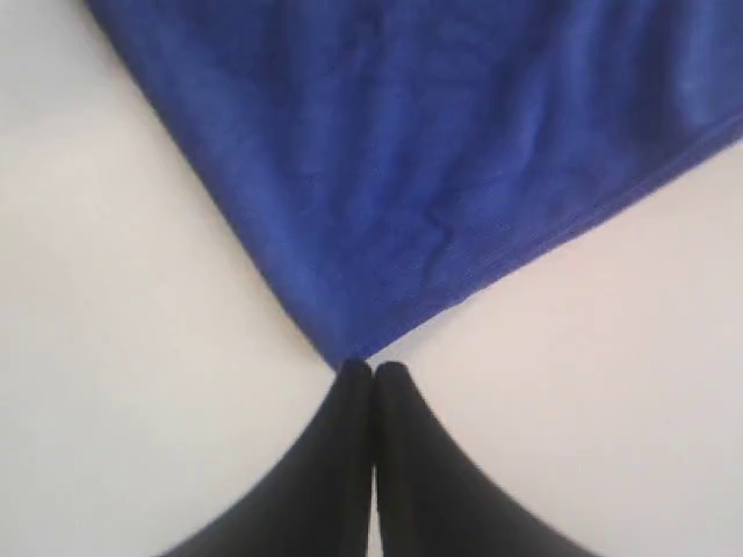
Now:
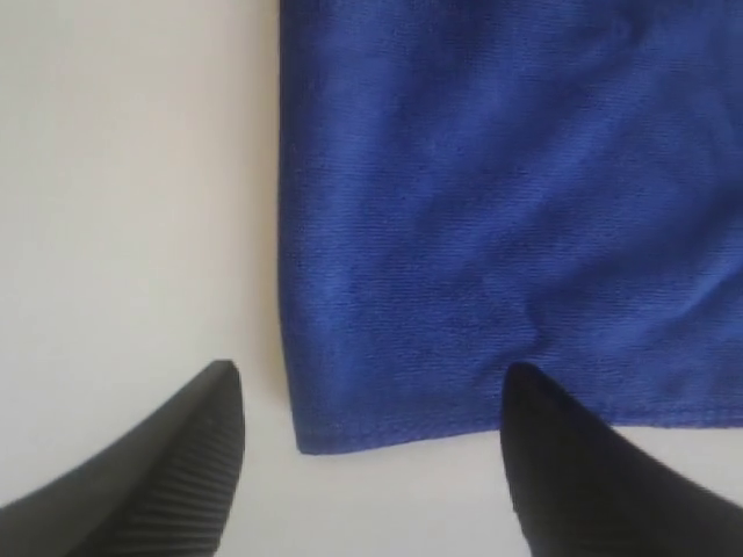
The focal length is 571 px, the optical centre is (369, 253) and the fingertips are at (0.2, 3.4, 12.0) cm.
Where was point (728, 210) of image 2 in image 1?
[511, 79]
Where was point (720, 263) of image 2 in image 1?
[528, 113]
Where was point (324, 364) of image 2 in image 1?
[324, 322]
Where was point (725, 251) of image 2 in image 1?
[525, 105]
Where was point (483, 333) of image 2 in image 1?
[410, 250]
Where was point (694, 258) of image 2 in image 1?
[509, 123]
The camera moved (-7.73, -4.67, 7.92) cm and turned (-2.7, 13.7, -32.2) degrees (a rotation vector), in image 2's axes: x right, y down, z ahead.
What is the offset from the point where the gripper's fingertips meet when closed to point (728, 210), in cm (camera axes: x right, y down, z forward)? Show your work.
Same point in image 1: (511, 79)
Lens distortion: small
Corrected for the turn = (511, 79) rotated by (2.7, -13.7, 32.2) degrees = (454, 122)
Disparity in x = 454 - 728 = -274 px
Pixels from centre = 454 - 369 = 85 px
Depth = (focal length · move right - pixels from centre · move ahead) / disparity = (571 · (-7.73) - 85 · 7.92) / (-274) = (-4413.83 - 673.2) / (-274) = -5087.03 / (-274) = 18.6 cm
Right of the camera = (x - centre x) · depth / focal length = (728 - 369) · 18.6 / 571 = 11.7 cm
Down from the camera = (y - centre y) · depth / focal length = (210 - 253) · 18.6 / 571 = -1.4 cm
From the fingertips = (right, down, depth) - fingertips = (11.7, -1.4, 18.6) - (0.2, 3.4, 12.0) = (11.5, -4.8, 6.6) cm
If I closed now, would that point be between the fingertips? no
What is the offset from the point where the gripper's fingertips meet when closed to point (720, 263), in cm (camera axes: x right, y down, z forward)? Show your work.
Same point in image 1: (528, 113)
Lens distortion: small
Corrected for the turn = (528, 113) rotated by (2.7, -13.7, 32.2) degrees = (450, 159)
Disparity in x = 450 - 720 = -270 px
Pixels from centre = 450 - 369 = 81 px
Depth = (focal length · move right - pixels from centre · move ahead) / disparity = (571 · (-7.73) - 81 · 7.92) / (-270) = (-4413.83 - 641.52) / (-270) = -5055.35 / (-270) = 18.7 cm
Right of the camera ≈ 11.3 cm
Down from the camera ≈ 0.3 cm
From the fingertips = (right, down, depth) - fingertips = (11.3, 0.3, 18.7) - (0.2, 3.4, 12.0) = (11.1, -3.1, 6.7) cm
If I closed now, would that point be between the fingertips? no
